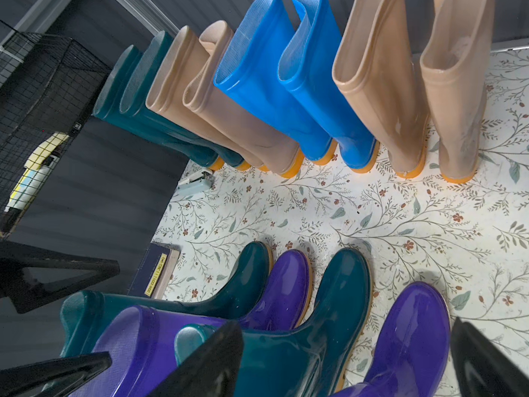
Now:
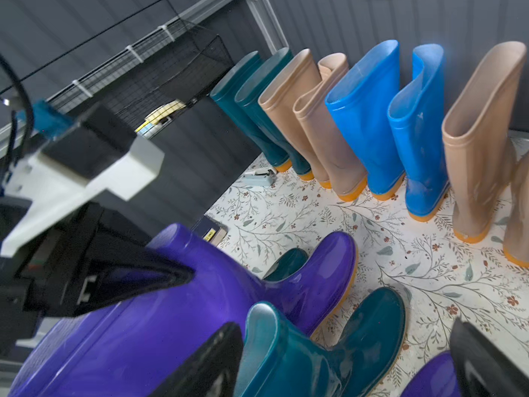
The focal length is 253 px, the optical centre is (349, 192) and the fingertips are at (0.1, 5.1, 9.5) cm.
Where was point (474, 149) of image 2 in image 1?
[374, 87]
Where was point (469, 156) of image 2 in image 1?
[370, 97]
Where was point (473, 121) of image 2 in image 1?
[361, 59]
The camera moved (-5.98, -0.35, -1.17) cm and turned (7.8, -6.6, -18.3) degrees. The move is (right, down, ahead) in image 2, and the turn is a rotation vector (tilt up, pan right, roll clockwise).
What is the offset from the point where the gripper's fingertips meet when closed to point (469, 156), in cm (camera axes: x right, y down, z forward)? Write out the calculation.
Match in image 1: (370, 97)
Lens distortion: small
With the camera's turn undone = (370, 97) rotated by (-7.8, 6.6, 18.3) degrees = (421, 148)
Shift in x = 421 - 469 = -48 px
Pixels from centre = 421 - 349 = 72 px
Depth = (focal length * move right - pixels from centre * move ahead) / shift = (253 * (-5.98) - 72 * (-1.17)) / (-48) = (-1512.94 - (-84.24)) / (-48) = -1428.7 / (-48) = 29.8 cm
Right of the camera: about 14.1 cm
Down from the camera: about -3.9 cm
Offset = (right, down, depth) - fingertips = (14.1, -3.9, 29.8) - (0.1, 5.1, 9.5) = (14.0, -9.0, 20.3) cm
Is that point where the fingertips would close? no
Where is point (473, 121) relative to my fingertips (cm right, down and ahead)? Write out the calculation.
Match in image 1: (361, 59)
Lens distortion: small
With the camera's turn undone = (361, 59) rotated by (-7.8, 6.6, 18.3) degrees = (423, 112)
Shift in x = 423 - 473 = -50 px
Pixels from centre = 423 - 349 = 74 px
Depth = (focal length * move right - pixels from centre * move ahead) / shift = (253 * (-5.98) - 74 * (-1.17)) / (-50) = (-1512.94 - (-86.58)) / (-50) = -1426.36 / (-50) = 28.5 cm
Right of the camera: about 14.0 cm
Down from the camera: about -7.4 cm
Offset = (right, down, depth) - fingertips = (14.0, -7.4, 28.5) - (0.1, 5.1, 9.5) = (13.9, -12.5, 19.0) cm
Is that point where the fingertips would close? no
